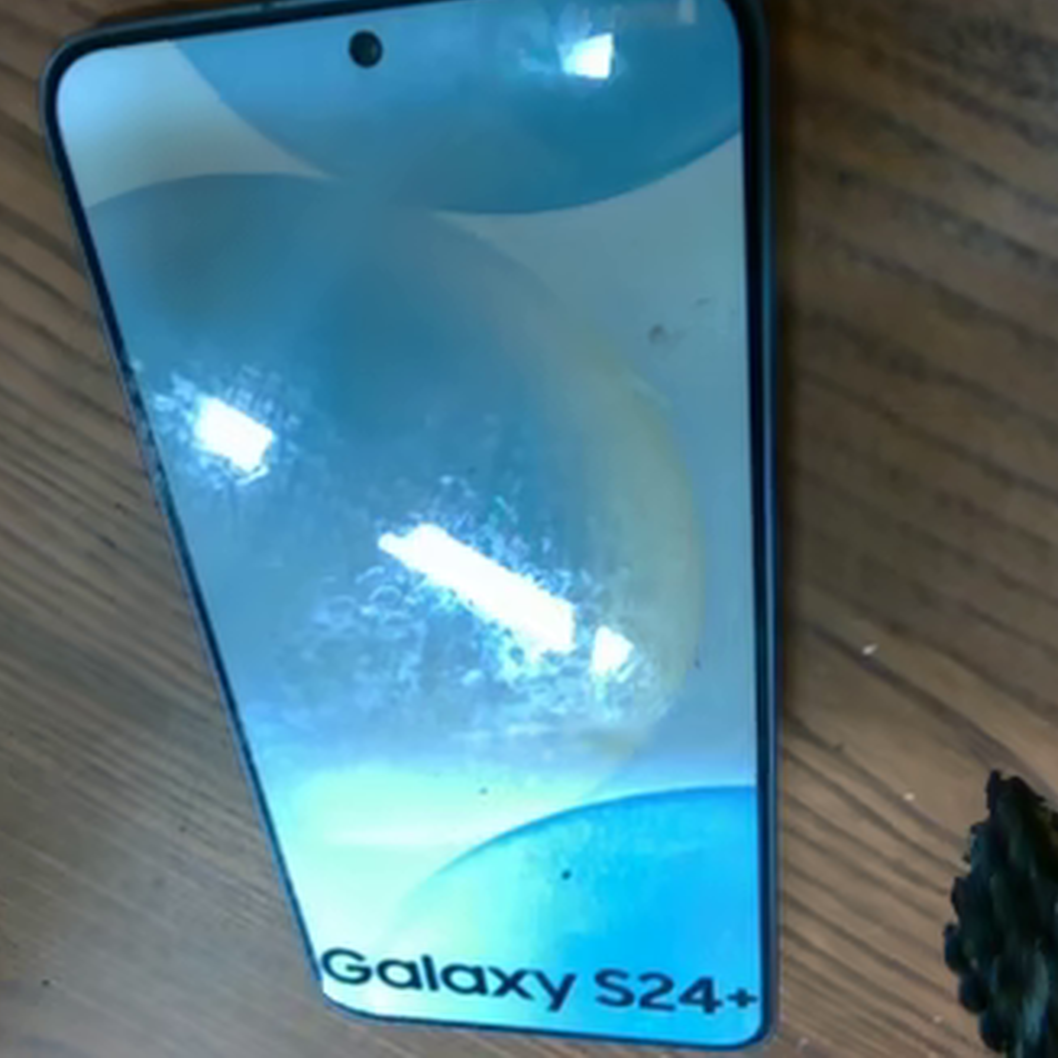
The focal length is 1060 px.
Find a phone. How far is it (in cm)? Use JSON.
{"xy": [418, 173], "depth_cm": 10.7}
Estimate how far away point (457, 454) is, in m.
0.122
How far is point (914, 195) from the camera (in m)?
0.109
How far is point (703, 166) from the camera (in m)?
0.102
